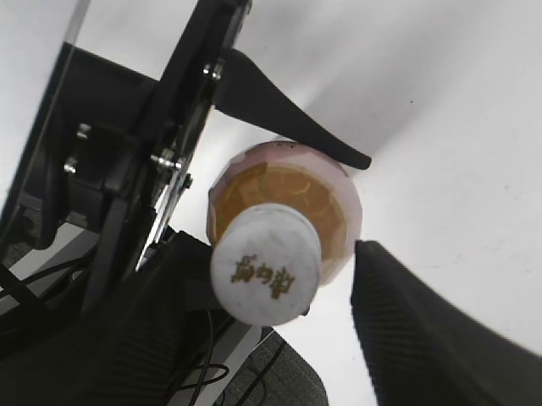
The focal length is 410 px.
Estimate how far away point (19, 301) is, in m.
0.485
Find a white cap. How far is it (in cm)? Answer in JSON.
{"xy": [266, 262], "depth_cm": 10.8}
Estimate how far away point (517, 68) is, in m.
0.296
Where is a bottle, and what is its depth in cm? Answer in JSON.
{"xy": [284, 216], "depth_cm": 11.5}
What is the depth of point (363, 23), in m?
0.306
